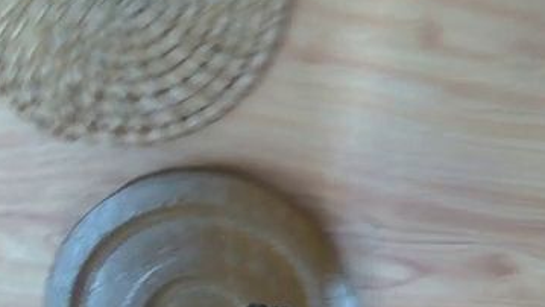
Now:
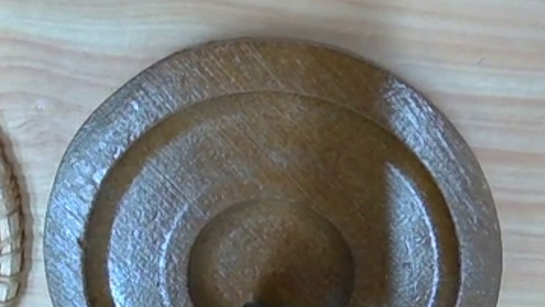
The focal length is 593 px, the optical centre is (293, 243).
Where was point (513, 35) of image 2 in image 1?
out of view
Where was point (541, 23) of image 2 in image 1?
out of view
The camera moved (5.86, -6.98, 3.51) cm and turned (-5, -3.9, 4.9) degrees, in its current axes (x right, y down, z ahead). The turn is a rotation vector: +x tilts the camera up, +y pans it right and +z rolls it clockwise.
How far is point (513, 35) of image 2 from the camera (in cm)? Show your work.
In image 1: out of view, so can't triangulate
Estimated depth: about 13.0 cm
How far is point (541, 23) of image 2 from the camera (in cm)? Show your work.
In image 1: out of view, so can't triangulate
Estimated depth: about 12.9 cm
